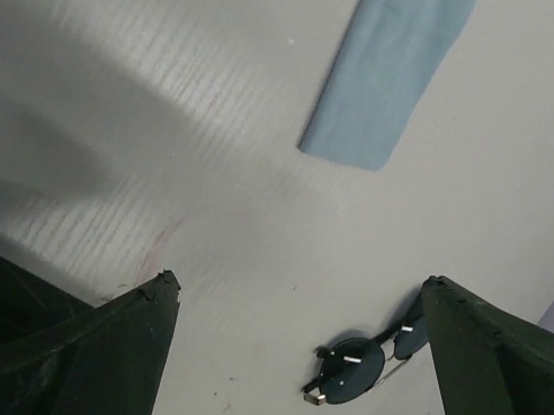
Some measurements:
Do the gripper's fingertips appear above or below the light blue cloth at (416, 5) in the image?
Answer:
In the image, the gripper's fingertips are below the light blue cloth at (416, 5).
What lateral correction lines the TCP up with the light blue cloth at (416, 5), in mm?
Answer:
It comes to 51 mm to the right.
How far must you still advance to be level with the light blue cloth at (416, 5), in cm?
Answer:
13.2 cm from the fingertips.
